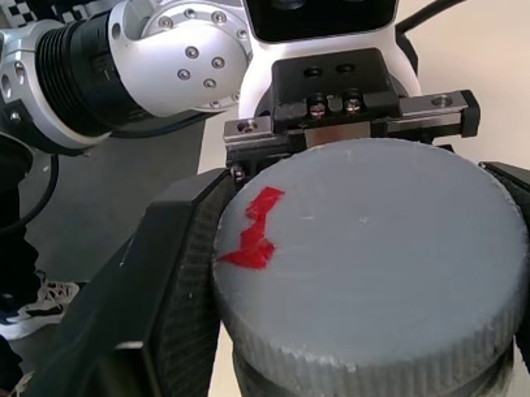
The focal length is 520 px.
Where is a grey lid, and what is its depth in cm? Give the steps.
Pixel: (386, 300)
Edges: (215, 272), (528, 272)
Apparent size = 528 - 215 = 313 px
True size ≈ 4.5 cm
Distance = focal length × true size / apparent size = 520 × 4.5 / 313 = 7.5 cm
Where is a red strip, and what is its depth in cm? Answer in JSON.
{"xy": [255, 250], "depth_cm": 7.8}
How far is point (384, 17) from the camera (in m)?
0.151
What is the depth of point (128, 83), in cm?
24.2
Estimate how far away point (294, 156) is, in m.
0.095
